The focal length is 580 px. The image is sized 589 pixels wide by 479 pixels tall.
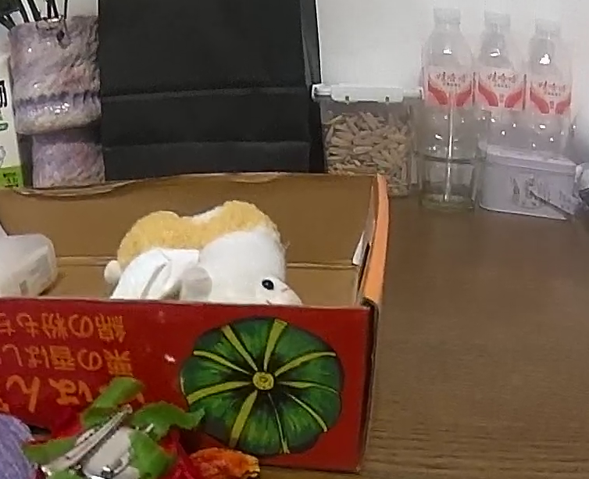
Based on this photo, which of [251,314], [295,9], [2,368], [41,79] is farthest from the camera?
[41,79]

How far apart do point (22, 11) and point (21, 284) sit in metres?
0.464

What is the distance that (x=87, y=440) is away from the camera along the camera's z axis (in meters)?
0.176

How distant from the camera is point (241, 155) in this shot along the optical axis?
66.5cm

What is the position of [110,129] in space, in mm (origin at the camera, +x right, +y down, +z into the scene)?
(-221, -143, 687)

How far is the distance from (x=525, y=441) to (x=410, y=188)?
45.1 cm

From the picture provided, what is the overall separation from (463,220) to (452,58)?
22.6cm

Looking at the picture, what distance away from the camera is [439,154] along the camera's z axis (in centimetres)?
62.0

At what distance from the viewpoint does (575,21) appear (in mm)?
651

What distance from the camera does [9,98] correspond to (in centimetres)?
72.2

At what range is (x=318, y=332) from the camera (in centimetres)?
19.3

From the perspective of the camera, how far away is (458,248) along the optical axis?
1.584 feet

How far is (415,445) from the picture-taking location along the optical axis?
231 millimetres

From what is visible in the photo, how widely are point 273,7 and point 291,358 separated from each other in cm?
51.2

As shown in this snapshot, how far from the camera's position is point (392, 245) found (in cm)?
48.7

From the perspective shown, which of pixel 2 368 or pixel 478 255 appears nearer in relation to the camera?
pixel 2 368

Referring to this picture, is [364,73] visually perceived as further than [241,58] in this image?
Yes

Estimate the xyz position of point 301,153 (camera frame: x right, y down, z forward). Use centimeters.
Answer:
(0.8, -9.7, 65.1)

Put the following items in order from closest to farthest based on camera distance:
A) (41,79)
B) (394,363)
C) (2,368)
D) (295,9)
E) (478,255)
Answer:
1. (2,368)
2. (394,363)
3. (478,255)
4. (295,9)
5. (41,79)

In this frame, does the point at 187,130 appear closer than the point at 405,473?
No

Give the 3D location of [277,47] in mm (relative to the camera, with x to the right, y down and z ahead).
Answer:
(-16, -216, 625)

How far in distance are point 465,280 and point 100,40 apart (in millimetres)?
516

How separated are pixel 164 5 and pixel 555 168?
0.472 meters
